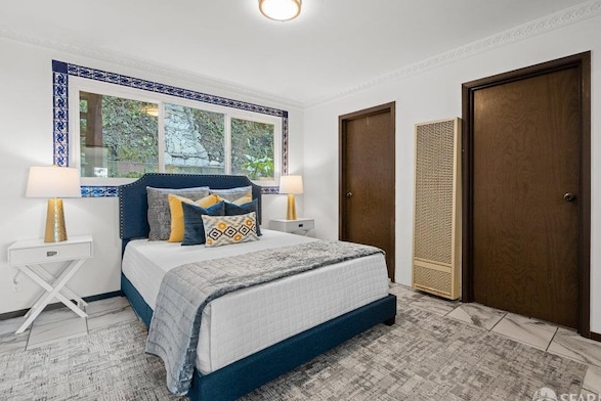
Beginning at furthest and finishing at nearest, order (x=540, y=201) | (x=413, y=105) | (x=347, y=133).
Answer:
(x=347, y=133), (x=413, y=105), (x=540, y=201)

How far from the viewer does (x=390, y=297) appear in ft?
7.92

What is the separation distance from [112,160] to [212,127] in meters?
1.25

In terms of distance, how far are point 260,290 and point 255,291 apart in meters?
0.03

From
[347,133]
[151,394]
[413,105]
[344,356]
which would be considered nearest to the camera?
[151,394]

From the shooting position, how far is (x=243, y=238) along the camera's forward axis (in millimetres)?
2785

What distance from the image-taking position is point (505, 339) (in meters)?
2.18

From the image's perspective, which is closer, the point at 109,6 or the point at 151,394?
the point at 151,394

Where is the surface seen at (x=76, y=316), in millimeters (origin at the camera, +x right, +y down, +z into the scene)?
(-2000, 1036, 2668)

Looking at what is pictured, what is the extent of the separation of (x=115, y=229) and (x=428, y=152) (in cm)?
338

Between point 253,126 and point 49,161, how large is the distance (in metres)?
2.39

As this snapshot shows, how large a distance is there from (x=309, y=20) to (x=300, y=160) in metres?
2.59

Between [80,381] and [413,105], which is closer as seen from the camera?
[80,381]

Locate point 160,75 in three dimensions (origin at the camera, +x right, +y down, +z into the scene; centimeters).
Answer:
(-161, -145, 338)

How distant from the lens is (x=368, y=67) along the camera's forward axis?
130 inches

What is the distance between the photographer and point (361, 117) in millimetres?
3992

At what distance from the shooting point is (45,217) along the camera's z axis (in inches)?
109

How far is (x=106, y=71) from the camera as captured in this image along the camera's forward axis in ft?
10.0

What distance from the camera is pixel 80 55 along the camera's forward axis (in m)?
2.89

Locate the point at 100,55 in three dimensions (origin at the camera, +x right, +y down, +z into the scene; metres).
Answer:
(-2.00, -1.46, 2.95)

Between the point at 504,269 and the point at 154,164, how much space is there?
12.6 ft

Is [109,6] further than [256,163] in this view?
No

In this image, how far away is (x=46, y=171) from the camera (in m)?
2.48
